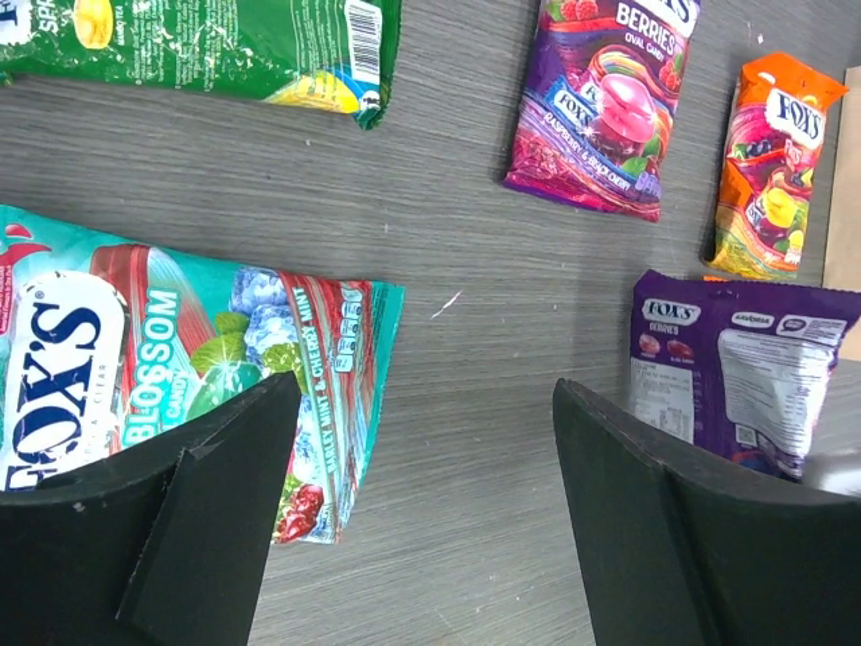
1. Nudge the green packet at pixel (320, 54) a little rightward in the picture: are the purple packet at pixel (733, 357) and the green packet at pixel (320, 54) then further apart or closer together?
closer together
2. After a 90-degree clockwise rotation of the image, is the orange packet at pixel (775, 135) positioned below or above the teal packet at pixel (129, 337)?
below
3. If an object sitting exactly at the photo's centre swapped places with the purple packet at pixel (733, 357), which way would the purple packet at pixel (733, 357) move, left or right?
left
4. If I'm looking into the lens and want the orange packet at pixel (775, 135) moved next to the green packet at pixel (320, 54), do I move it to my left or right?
right
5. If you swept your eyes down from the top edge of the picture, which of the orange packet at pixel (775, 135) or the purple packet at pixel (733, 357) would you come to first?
the orange packet
